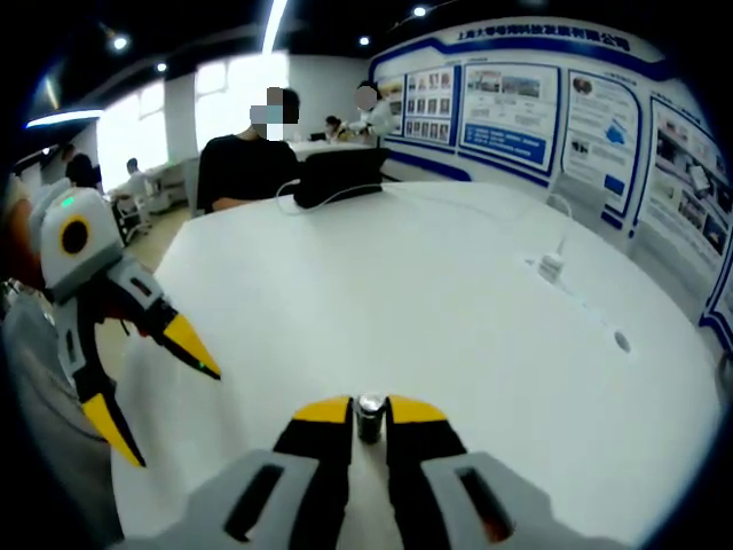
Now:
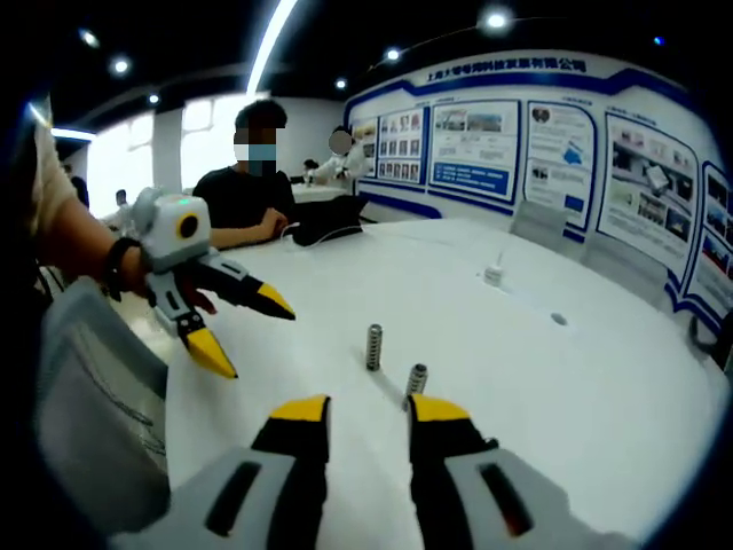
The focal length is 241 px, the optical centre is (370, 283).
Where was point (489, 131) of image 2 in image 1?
[526, 95]
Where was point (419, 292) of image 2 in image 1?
[455, 286]
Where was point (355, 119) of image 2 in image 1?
[381, 77]
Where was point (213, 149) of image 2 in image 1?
[229, 110]
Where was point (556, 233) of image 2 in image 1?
[594, 213]
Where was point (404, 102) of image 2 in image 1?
[433, 60]
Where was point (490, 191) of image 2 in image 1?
[525, 159]
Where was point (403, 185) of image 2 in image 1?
[432, 145]
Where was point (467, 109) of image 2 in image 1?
[502, 71]
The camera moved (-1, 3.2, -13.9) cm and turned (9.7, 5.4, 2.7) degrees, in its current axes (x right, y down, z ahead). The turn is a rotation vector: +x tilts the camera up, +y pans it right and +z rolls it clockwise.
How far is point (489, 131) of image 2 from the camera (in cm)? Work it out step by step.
Match in image 1: (526, 95)
Lens distortion: too large to triangulate
Estimated depth: about 183.1 cm
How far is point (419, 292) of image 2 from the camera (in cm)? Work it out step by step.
Match in image 1: (455, 286)
Lens distortion: small
Corrected for the turn = (455, 286) rotated by (-9.7, -5.4, -2.7) degrees = (432, 323)
Parallax in y = 323 - 292 = 31 px
Pixels from centre = 323 - 283 = 40 px
Depth = (focal length * move down - pixels from centre * move ahead) / parallax = (241 * 3.2 - 40 * (-13.9)) / 31 = (771.2 - (-556)) / 31 = 1327.2 / 31 = 42.8 cm
